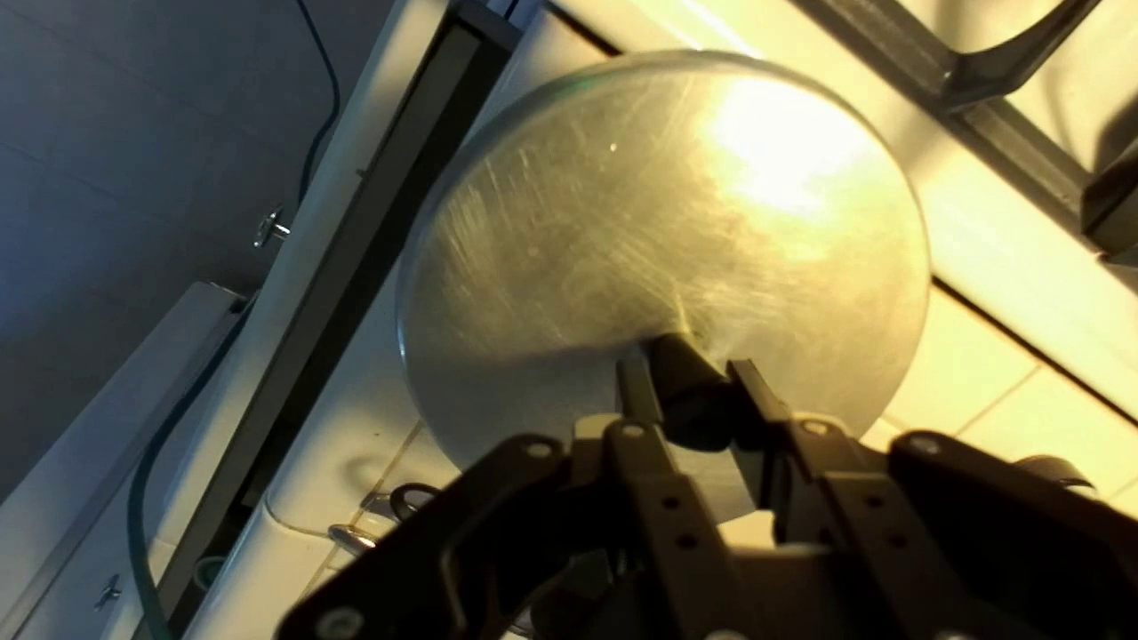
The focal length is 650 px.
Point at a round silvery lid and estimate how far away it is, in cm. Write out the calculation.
Pixel: (662, 259)
Endpoints: (401, 272), (925, 230)
Size in the image = √((925 − 401)² + (272 − 230)²) = 526 px
Actual size ≈ 14.0 cm
Distance = focal length × actual size / size in the image = 650 × 14.0 / 526 = 17.3 cm
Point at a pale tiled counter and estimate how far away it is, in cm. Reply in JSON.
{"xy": [969, 373], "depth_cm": 29.6}
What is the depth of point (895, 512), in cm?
9.5
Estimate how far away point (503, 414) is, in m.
0.194
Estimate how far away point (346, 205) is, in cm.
28.9
